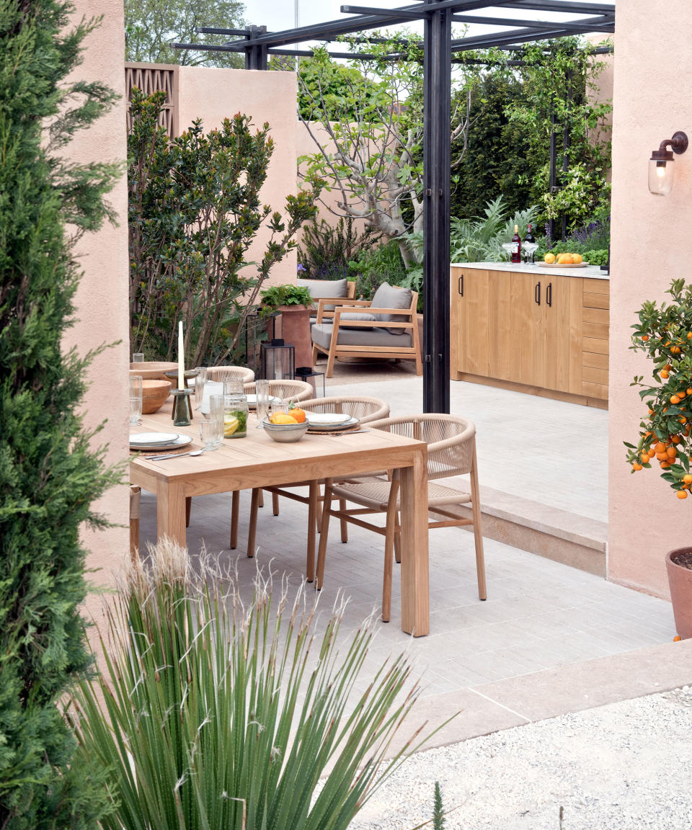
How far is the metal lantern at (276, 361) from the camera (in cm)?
850.8
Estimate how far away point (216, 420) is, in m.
4.062
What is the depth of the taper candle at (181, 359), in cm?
433.6
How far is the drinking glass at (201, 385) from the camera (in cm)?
480.5
